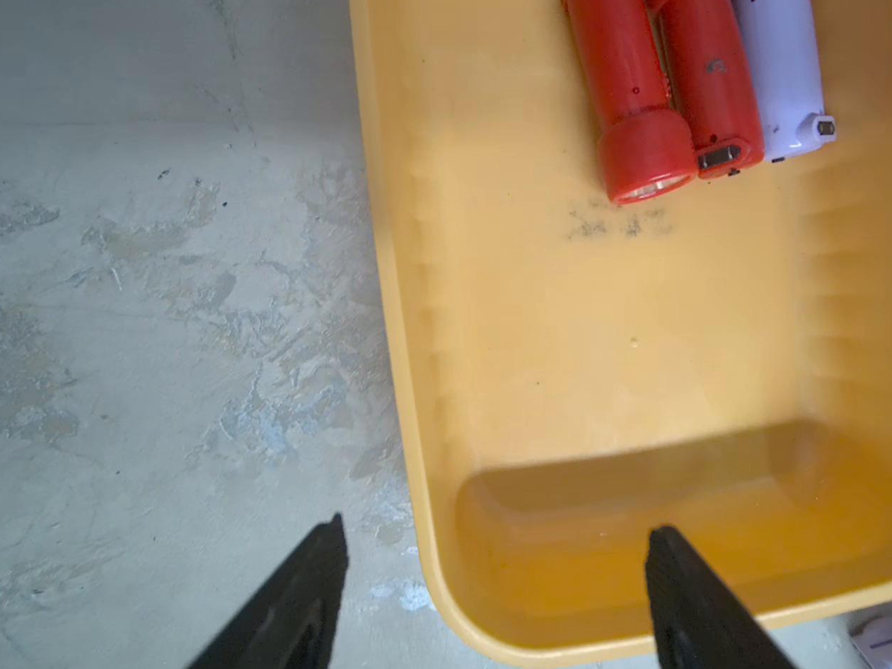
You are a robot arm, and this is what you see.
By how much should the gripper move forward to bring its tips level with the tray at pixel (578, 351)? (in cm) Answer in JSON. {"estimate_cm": 15.9}
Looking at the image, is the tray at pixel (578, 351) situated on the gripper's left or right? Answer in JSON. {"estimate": "right"}
